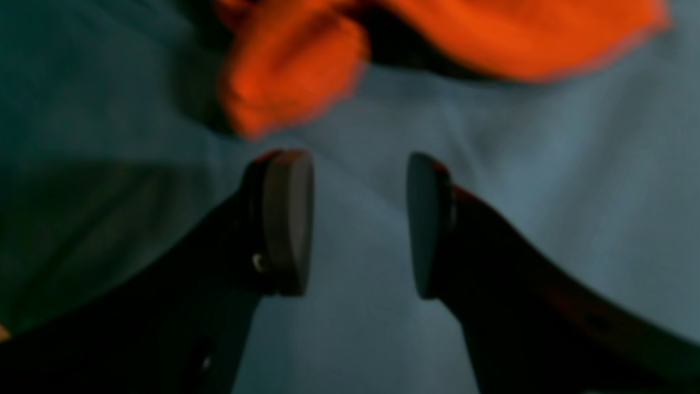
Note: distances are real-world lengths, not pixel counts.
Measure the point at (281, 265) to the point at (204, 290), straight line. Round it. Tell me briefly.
1 inch or so.
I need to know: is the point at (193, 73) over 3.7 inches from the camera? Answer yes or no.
Yes.
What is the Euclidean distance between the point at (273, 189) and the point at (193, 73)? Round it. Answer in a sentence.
It comes to 6 inches.
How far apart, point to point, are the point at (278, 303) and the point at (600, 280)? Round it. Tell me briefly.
Roughly 7 inches.
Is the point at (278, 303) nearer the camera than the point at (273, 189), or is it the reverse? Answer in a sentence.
The point at (273, 189) is nearer the lens.
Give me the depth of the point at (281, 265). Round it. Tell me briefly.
Looks like 3 inches.
